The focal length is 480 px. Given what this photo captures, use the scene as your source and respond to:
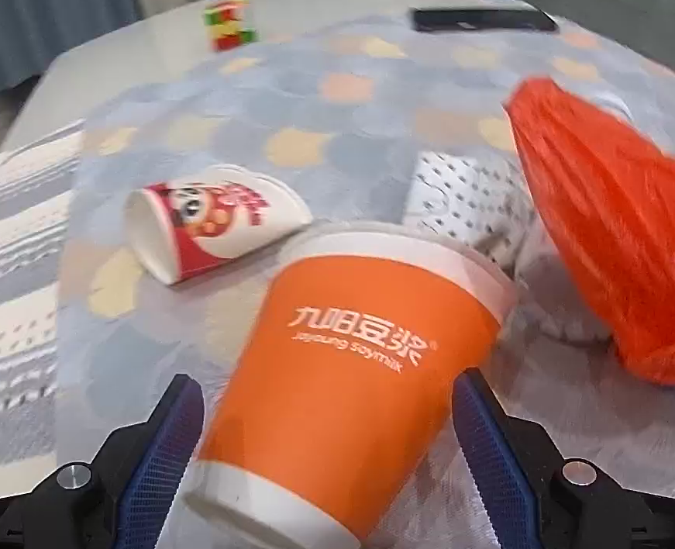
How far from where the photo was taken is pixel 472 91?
35.7cm

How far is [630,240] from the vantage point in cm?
11.0

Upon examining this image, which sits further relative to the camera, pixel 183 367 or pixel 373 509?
pixel 183 367

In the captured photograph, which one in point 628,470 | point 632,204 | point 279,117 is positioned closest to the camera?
point 632,204

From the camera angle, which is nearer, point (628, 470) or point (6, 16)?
point (628, 470)

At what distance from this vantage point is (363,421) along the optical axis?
0.413 ft

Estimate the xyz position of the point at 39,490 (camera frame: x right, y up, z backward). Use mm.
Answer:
(-52, -38, -65)

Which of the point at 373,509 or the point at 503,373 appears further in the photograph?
the point at 503,373

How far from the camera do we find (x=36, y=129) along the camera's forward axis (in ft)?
1.621

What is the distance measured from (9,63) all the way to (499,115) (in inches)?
85.74

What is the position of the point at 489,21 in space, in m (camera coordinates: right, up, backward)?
(0.173, 0.284, -0.464)

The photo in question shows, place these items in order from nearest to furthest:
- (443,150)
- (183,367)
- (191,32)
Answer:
(183,367), (443,150), (191,32)

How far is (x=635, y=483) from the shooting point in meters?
0.136

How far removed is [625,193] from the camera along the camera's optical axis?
115 mm

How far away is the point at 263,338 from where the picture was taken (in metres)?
0.152

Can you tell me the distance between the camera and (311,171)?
30.1 centimetres

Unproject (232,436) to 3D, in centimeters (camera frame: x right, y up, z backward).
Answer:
(-2.9, -4.5, -12.4)

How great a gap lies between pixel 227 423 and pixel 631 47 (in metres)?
1.137

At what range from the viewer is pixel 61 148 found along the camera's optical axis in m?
0.416

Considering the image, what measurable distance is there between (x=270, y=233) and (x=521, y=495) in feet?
0.609

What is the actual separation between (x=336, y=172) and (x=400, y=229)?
14.2 cm

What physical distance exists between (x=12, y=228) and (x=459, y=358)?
36.3 cm

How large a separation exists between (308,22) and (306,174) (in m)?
0.400
